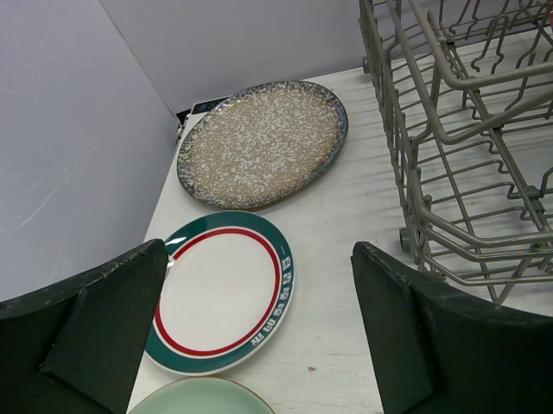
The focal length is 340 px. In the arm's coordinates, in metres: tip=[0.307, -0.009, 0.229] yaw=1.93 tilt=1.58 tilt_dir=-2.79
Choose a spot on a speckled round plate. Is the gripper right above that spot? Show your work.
Speckled round plate: pixel (270, 138)
Going straight down, the gripper lands at: (329, 375)
Offset right in the picture ≈ -0.055 m
Offset up in the picture ≈ 0.346 m
Picture right, in the arm's axes = (cos(yaw), sin(yaw)) = (cos(1.93), sin(1.93)) = (-0.352, 0.936)
Picture up, in the arm's axes = (-sin(yaw), cos(yaw)) = (-0.936, -0.352)
Move = offset right × picture right + offset up × picture up = -0.055 × (-0.352, 0.936) + 0.346 × (-0.936, -0.352) = (-0.304, -0.173) m
Target = tip + move = (0.307, -0.009) + (-0.304, -0.173) = (0.003, -0.182) m
Distance to move = √((-0.304)² + (-0.173)²) = 0.350 m
Lined up (within 0.02 m)? 0.350 ≥ 0.02, so no
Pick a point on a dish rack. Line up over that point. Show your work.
Dish rack: pixel (463, 82)
Going straight down, the gripper lands at: (329, 375)
Offset right in the picture ≈ 0.103 m
Offset up in the picture ≈ 0.065 m
Picture right, in the arm's axes = (cos(yaw), sin(yaw)) = (cos(1.93), sin(1.93)) = (-0.352, 0.936)
Picture up, in the arm's axes = (-sin(yaw), cos(yaw)) = (-0.936, -0.352)
Move = offset right × picture right + offset up × picture up = 0.103 × (-0.352, 0.936) + 0.065 × (-0.936, -0.352) = (-0.097, 0.074) m
Target = tip + move = (0.307, -0.009) + (-0.097, 0.074) = (0.210, 0.065) m
Distance to move = √((-0.097)² + 0.074²) = 0.122 m
Lined up before the move (within 0.02 m)? 0.122 ≥ 0.02, so no
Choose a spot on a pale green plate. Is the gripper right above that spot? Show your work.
Pale green plate: pixel (193, 396)
Going straight down, the gripper lands at: (329, 375)
Offset right in the picture ≈ -0.128 m
Offset up in the picture ≈ -0.014 m
Picture right, in the arm's axes = (cos(yaw), sin(yaw)) = (cos(1.93), sin(1.93)) = (-0.352, 0.936)
Picture up, in the arm's axes = (-sin(yaw), cos(yaw)) = (-0.936, -0.352)
Move = offset right × picture right + offset up × picture up = -0.128 × (-0.352, 0.936) + (-0.014) × (-0.936, -0.352) = (0.058, -0.115) m
Target = tip + move = (0.307, -0.009) + (0.058, -0.115) = (0.365, -0.124) m
Distance to move = √(0.058² + (-0.115)²) = 0.129 m
Lined up (within 0.02 m)? 0.129 ≥ 0.02, so no
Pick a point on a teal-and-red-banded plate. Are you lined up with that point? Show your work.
Teal-and-red-banded plate: pixel (229, 282)
Going straight down, the gripper lands at: (329, 375)
Offset right in the picture ≈ -0.105 m
Offset up in the picture ≈ 0.107 m
Picture right, in the arm's axes = (cos(yaw), sin(yaw)) = (cos(1.93), sin(1.93)) = (-0.352, 0.936)
Picture up, in the arm's axes = (-sin(yaw), cos(yaw)) = (-0.936, -0.352)
Move = offset right × picture right + offset up × picture up = -0.105 × (-0.352, 0.936) + 0.107 × (-0.936, -0.352) = (-0.063, -0.136) m
Target = tip + move = (0.307, -0.009) + (-0.063, -0.136) = (0.244, -0.145) m
Distance to move = √((-0.063)² + (-0.136)²) = 0.150 m
Lined up (within 0.02 m)? 0.150 ≥ 0.02, so no
